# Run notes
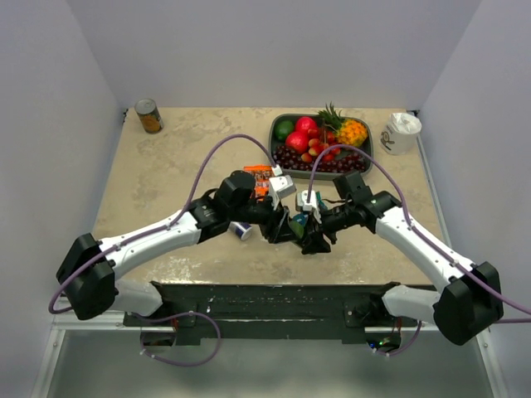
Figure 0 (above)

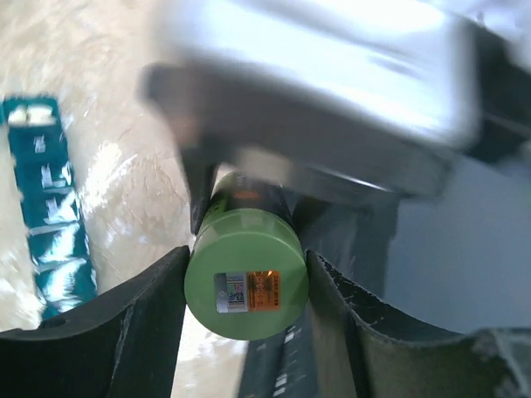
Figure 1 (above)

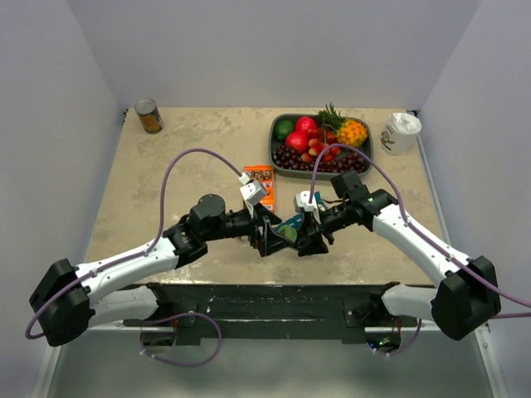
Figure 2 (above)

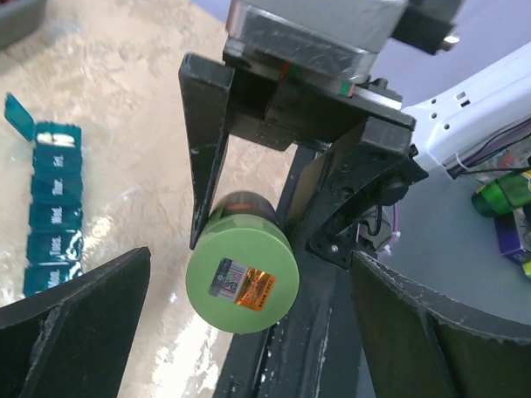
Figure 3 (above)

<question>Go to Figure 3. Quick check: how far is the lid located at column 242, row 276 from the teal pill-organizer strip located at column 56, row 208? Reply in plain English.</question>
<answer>From the lid located at column 242, row 276 to the teal pill-organizer strip located at column 56, row 208 it is 22.9 centimetres.</answer>
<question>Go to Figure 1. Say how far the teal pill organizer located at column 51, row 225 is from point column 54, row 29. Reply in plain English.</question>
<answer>As the crow flies, the teal pill organizer located at column 51, row 225 to point column 54, row 29 is 20.4 centimetres.</answer>
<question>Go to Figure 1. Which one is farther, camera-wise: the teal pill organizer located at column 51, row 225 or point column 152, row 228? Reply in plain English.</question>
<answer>Comparing the teal pill organizer located at column 51, row 225 with point column 152, row 228, the object at greater depth is point column 152, row 228.</answer>
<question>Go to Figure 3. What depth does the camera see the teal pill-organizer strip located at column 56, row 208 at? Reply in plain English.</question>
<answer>Measured from the camera, the teal pill-organizer strip located at column 56, row 208 is 29.5 centimetres away.</answer>
